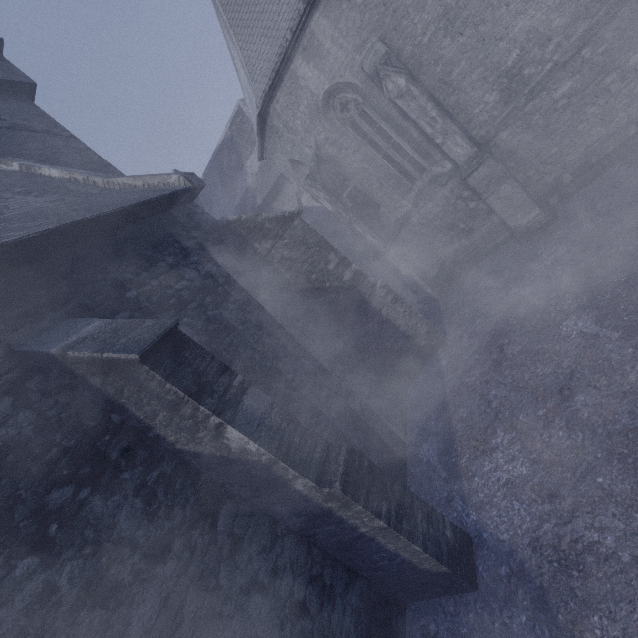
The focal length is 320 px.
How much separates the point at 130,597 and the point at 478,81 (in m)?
10.8

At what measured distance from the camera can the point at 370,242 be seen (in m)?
9.76

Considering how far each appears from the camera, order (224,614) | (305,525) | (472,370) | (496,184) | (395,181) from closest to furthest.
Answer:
(224,614)
(305,525)
(472,370)
(496,184)
(395,181)

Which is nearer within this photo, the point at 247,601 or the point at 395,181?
the point at 247,601

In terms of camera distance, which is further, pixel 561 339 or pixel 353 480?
pixel 561 339

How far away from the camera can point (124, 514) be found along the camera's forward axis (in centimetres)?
323

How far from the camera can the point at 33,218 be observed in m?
4.75

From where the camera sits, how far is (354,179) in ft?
31.7

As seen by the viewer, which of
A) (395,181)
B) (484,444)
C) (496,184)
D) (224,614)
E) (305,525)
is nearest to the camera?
(224,614)

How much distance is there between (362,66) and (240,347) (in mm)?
7481

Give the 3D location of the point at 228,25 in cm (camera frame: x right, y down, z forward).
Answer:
(-282, -917, 996)

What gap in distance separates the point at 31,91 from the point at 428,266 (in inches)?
531

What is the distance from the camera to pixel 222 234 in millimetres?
7113

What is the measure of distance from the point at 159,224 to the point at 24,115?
733cm

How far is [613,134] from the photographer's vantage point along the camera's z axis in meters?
7.13

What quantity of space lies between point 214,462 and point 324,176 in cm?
813

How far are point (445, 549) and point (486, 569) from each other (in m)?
0.58

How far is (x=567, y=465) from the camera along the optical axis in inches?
156

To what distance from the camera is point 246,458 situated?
11.7ft

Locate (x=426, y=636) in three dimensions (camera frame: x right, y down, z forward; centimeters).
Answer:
(135, 399, 401)

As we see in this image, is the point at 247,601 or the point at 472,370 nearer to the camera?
the point at 247,601

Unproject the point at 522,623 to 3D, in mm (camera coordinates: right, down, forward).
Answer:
(2131, 3183, 3334)

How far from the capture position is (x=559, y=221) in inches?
293
